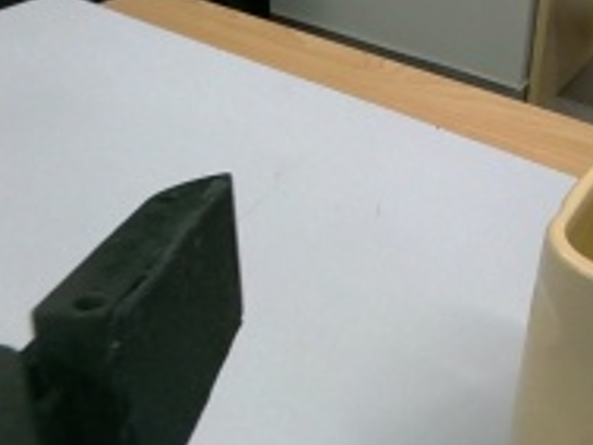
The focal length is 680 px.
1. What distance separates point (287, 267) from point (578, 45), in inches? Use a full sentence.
The distance from point (287, 267) to point (578, 45) is 61.0 in.
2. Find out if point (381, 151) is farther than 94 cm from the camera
No.
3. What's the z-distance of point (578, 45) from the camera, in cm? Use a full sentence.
Along the camera's viewing axis, point (578, 45) is 162.2 cm out.
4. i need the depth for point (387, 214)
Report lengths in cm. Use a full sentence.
Point (387, 214) has a depth from the camera of 36.0 cm.
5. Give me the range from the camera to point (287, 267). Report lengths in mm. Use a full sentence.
The range from the camera to point (287, 267) is 335 mm.
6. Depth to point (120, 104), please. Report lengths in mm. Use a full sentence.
In camera coordinates, point (120, 104) has a depth of 476 mm.
